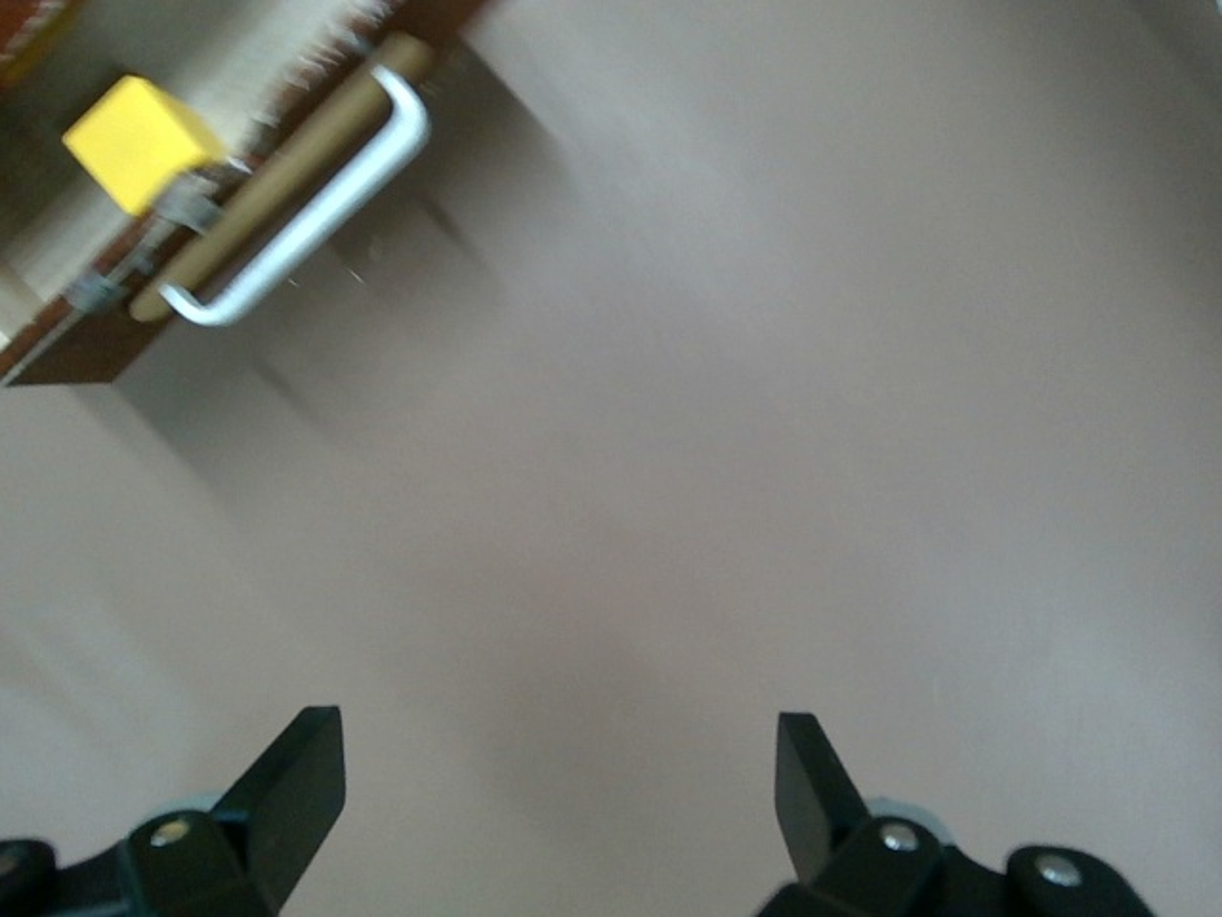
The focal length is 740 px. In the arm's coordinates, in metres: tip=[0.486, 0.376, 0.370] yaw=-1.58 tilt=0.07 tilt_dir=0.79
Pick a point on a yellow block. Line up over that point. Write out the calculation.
Yellow block: at (138, 138)
Spot straight below the gripper: (622, 508)
Error right in the picture ≈ -0.229 m
Error up in the picture ≈ 0.207 m
Picture right, in the arm's axes = (cos(yaw), sin(yaw)) = (cos(-1.58), sin(-1.58)) = (-0.009, -1.000)
Picture up, in the arm's axes = (-sin(yaw), cos(yaw)) = (1.000, -0.009)
Move = error right × picture right + error up × picture up = -0.229 × (-0.009, -1.000) + 0.207 × (1.000, -0.009) = (0.209, 0.227) m
Target = tip + move = (0.486, 0.376) + (0.209, 0.227) = (0.695, 0.603) m
Distance to move = √(0.209² + 0.227²) = 0.309 m
Lined up before moving (within 0.02 m)? 0.309 ≥ 0.02, so no
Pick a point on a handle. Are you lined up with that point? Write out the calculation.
Handle: at (396, 144)
Spot straight below the gripper: (622, 508)
Error right in the picture ≈ -0.108 m
Error up in the picture ≈ 0.208 m
Picture right, in the arm's axes = (cos(yaw), sin(yaw)) = (cos(-1.58), sin(-1.58)) = (-0.009, -1.000)
Picture up, in the arm's axes = (-sin(yaw), cos(yaw)) = (1.000, -0.009)
Move = error right × picture right + error up × picture up = -0.108 × (-0.009, -1.000) + 0.208 × (1.000, -0.009) = (0.209, 0.106) m
Target = tip + move = (0.486, 0.376) + (0.209, 0.106) = (0.695, 0.482) m
Distance to move = √(0.209² + 0.106²) = 0.234 m
Lined up (within 0.02 m)? 0.234 ≥ 0.02, so no
